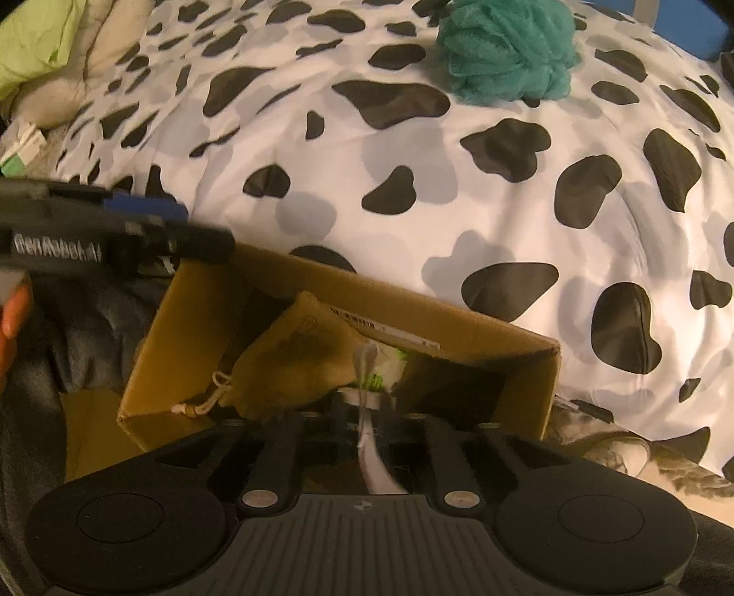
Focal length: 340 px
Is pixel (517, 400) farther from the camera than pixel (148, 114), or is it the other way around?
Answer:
pixel (148, 114)
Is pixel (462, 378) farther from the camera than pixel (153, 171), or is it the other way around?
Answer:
pixel (153, 171)
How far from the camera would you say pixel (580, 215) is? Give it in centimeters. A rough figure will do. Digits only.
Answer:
19
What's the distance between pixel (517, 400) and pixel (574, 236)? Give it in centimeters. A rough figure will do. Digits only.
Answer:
11
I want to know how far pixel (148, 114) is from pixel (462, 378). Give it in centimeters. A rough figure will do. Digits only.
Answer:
51
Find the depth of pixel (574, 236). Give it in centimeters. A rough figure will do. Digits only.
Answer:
19
